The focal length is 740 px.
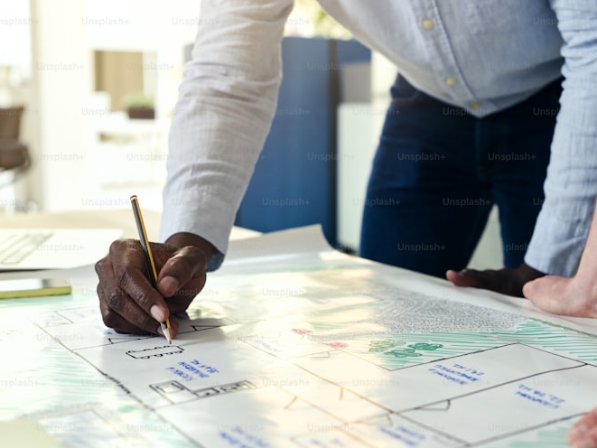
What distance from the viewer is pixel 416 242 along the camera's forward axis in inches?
52.7

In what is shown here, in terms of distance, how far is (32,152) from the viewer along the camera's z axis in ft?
18.2

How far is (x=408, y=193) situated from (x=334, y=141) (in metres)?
1.94

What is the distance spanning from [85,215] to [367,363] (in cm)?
118

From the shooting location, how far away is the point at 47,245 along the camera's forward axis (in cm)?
132

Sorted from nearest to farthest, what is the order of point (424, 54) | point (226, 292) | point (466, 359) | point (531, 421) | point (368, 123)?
point (531, 421) < point (466, 359) < point (226, 292) < point (424, 54) < point (368, 123)

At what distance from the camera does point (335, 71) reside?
3203mm

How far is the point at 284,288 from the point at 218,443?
1.60ft

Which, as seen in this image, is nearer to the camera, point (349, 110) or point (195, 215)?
point (195, 215)

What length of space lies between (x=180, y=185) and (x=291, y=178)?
2.14 m

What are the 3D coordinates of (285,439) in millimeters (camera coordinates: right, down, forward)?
(-8, 143, 490)

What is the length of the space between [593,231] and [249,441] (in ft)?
1.73

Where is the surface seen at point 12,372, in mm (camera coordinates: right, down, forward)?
(-246, 128, 645)

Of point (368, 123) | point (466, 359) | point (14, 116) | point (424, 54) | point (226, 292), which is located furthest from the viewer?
point (14, 116)

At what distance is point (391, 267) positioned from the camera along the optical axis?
3.58ft

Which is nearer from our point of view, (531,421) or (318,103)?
(531,421)

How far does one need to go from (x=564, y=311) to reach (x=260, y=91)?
0.54m

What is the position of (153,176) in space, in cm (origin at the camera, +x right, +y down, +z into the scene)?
(-148, -48, 756)

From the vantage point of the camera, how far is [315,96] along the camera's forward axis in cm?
318

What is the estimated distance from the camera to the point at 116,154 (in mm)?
7178

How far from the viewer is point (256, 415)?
532 mm

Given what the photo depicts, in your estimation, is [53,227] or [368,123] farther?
[368,123]

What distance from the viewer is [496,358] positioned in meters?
0.65
